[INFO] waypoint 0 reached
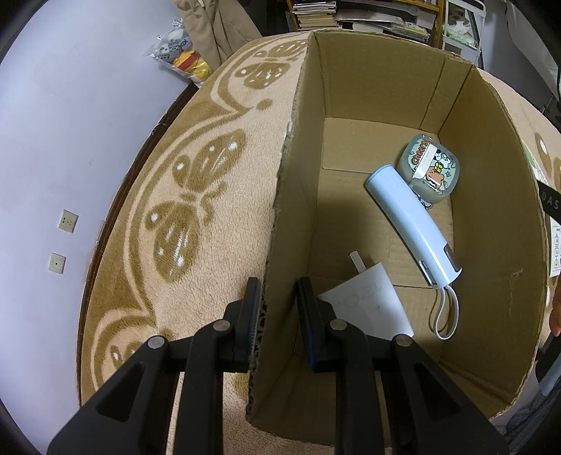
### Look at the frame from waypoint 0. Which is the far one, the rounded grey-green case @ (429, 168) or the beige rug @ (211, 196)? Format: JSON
{"value": "beige rug"}

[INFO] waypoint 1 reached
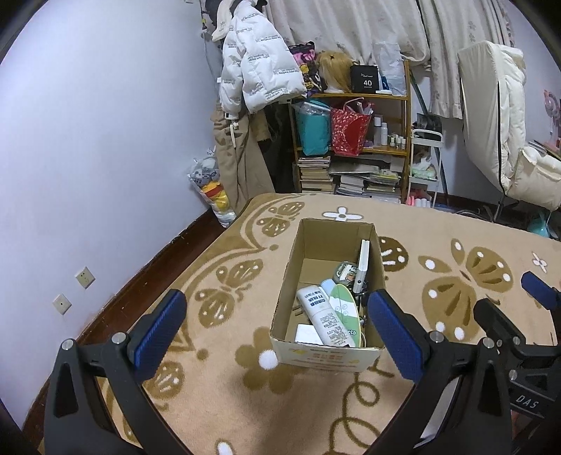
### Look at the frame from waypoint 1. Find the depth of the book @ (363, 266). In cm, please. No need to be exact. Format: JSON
{"value_cm": 32}

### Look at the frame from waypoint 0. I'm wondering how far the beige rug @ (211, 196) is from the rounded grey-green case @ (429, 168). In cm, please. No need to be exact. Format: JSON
{"value_cm": 22}

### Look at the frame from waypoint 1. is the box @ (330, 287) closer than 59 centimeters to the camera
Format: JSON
{"value": true}

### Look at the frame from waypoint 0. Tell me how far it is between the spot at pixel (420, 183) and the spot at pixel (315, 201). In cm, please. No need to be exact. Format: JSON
{"value_cm": 9}

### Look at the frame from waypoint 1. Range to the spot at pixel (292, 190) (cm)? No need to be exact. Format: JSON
{"value_cm": 143}

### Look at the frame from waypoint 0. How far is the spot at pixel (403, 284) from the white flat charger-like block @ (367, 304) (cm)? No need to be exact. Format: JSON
{"value_cm": 5}

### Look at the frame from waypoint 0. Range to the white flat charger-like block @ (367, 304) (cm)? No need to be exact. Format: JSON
{"value_cm": 13}

